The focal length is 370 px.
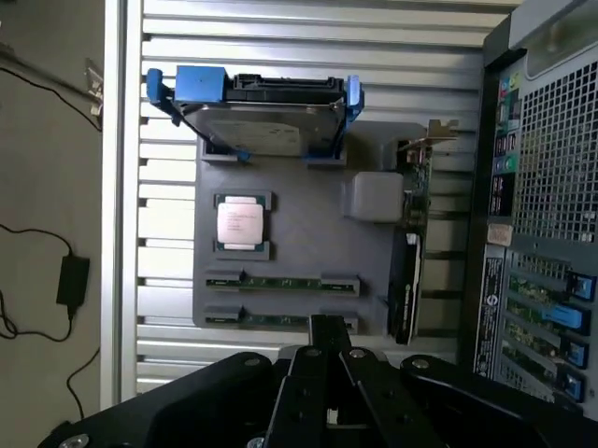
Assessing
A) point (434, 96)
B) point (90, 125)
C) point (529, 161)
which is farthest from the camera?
point (90, 125)

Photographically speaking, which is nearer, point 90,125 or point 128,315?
point 128,315

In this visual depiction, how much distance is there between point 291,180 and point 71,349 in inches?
54.42

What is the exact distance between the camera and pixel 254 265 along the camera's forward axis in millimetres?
360

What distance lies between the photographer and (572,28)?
0.242 meters

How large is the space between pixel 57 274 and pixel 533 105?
4.904 feet

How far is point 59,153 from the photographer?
4.185 ft

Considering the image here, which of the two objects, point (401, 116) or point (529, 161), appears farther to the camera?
point (401, 116)

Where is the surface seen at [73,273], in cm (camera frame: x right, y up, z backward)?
(-80.7, -16.1, -130.8)

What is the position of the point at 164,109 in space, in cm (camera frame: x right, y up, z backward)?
(-7.8, 6.9, -21.3)

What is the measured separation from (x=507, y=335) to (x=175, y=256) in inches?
12.75

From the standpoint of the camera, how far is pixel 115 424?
2.99 inches

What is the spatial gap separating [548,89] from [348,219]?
0.187 m

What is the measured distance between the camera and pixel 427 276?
0.367 meters

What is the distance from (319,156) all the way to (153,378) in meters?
0.283

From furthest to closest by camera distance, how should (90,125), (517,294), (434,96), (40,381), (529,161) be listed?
(40,381) > (90,125) > (434,96) > (517,294) > (529,161)

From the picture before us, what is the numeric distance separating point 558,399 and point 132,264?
1.220ft

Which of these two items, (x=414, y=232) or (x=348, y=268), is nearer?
(x=414, y=232)

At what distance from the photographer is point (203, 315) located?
36.5 cm

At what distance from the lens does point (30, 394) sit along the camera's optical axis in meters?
1.368

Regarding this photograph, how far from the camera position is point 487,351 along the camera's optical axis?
0.348 m

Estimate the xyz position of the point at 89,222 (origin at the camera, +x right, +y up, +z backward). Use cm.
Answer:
(-73.7, 2.0, -128.9)

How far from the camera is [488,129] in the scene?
13.20 inches
